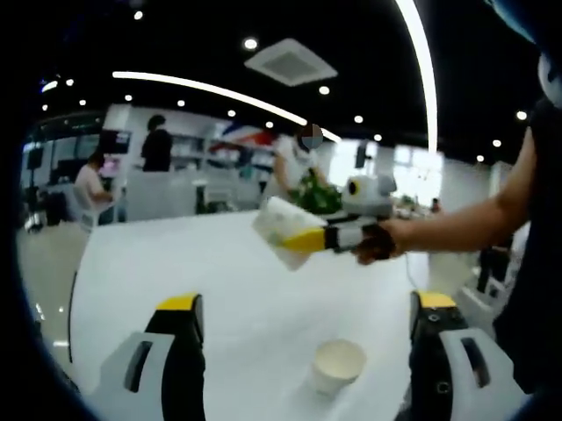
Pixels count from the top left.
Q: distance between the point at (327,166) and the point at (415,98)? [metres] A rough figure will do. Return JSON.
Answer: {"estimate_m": 4.0}
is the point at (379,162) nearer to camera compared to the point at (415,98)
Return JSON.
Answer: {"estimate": false}
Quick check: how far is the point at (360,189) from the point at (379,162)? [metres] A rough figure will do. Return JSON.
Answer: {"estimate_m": 5.9}
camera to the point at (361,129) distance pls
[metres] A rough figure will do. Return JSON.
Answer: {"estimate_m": 5.0}
